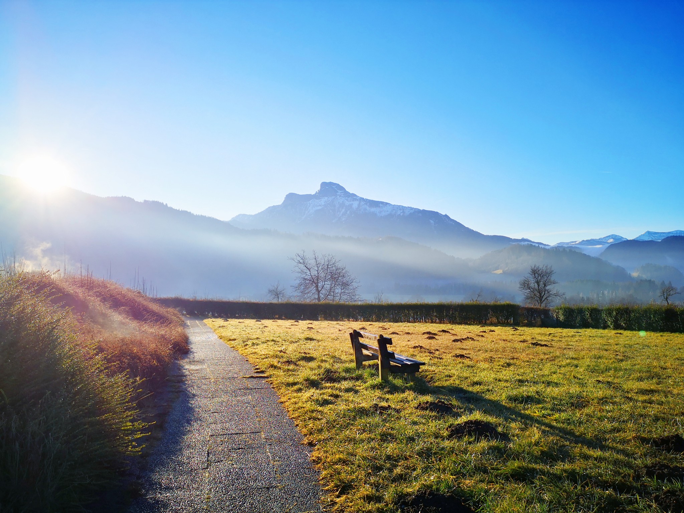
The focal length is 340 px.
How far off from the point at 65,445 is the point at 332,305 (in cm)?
3001

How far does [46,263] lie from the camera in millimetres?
26328

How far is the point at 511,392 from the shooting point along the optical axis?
6.64 metres

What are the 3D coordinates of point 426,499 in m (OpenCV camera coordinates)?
(0.79, 2.28, 3.23)

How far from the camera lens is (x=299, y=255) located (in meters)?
50.8

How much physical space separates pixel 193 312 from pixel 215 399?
3205 centimetres

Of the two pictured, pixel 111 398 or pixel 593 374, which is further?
pixel 593 374

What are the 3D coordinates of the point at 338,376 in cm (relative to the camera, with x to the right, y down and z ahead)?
(-7, 271, 775)

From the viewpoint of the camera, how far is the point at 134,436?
4.20 m

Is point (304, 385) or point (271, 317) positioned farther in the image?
point (271, 317)

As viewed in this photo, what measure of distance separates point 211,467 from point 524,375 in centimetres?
710

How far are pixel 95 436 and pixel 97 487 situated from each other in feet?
1.51

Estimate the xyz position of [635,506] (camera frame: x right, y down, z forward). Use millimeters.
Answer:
(2633, 2241, 3090)

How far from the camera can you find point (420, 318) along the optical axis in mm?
31234

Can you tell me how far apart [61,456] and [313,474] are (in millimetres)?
2393

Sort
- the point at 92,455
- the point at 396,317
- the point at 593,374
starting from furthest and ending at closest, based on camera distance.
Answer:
the point at 396,317 → the point at 593,374 → the point at 92,455

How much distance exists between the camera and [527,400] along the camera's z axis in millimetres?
6230

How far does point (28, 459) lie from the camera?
283 centimetres

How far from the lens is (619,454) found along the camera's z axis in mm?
4109

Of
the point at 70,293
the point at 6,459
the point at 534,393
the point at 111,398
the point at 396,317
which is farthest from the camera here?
the point at 396,317

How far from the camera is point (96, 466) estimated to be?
338 cm

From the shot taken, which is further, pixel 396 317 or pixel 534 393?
pixel 396 317

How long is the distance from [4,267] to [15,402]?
9.03 metres
